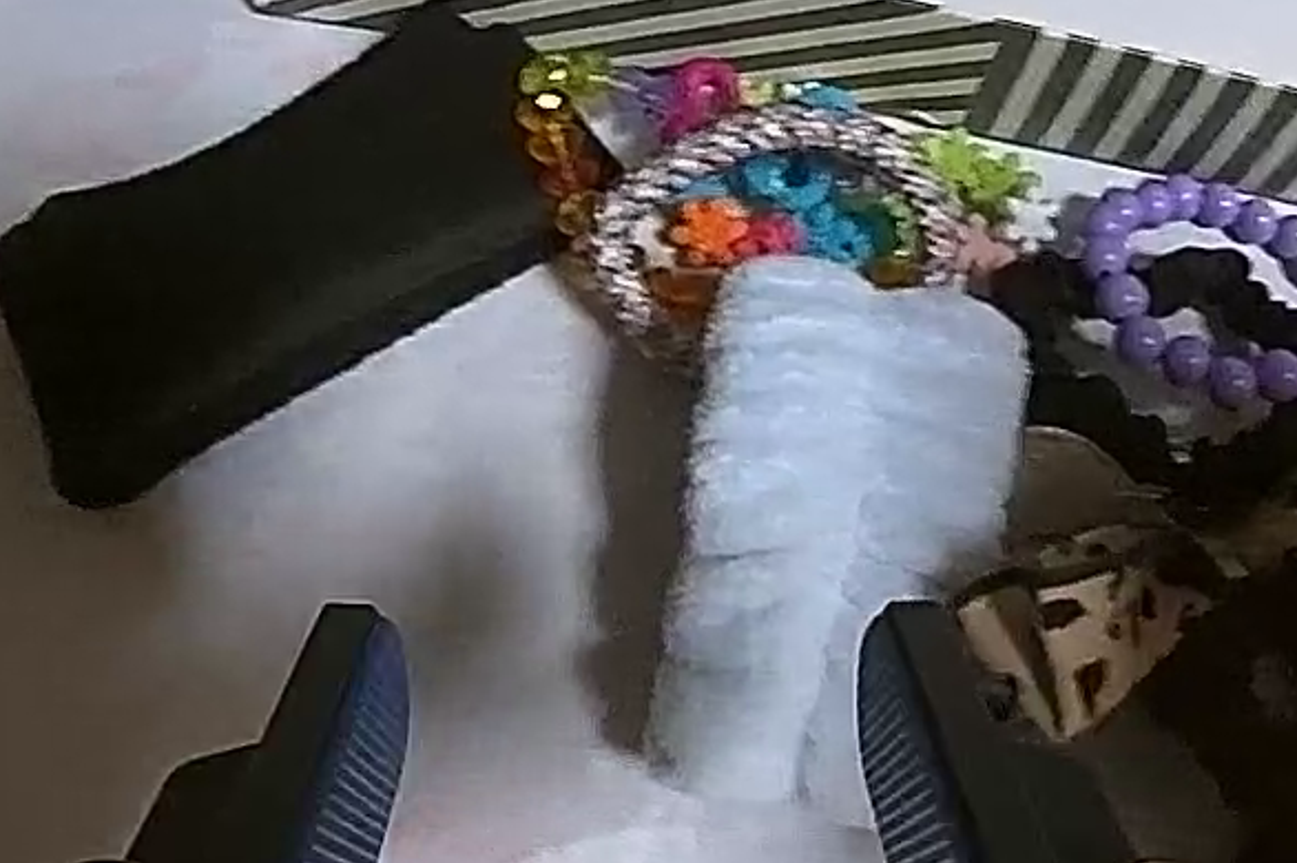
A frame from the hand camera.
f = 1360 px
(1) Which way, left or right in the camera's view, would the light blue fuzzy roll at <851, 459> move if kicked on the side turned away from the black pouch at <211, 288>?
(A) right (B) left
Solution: B
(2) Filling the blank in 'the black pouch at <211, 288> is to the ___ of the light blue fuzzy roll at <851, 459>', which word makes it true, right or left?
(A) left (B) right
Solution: A
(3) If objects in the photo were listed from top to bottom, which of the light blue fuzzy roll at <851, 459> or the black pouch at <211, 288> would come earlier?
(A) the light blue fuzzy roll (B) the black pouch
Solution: B
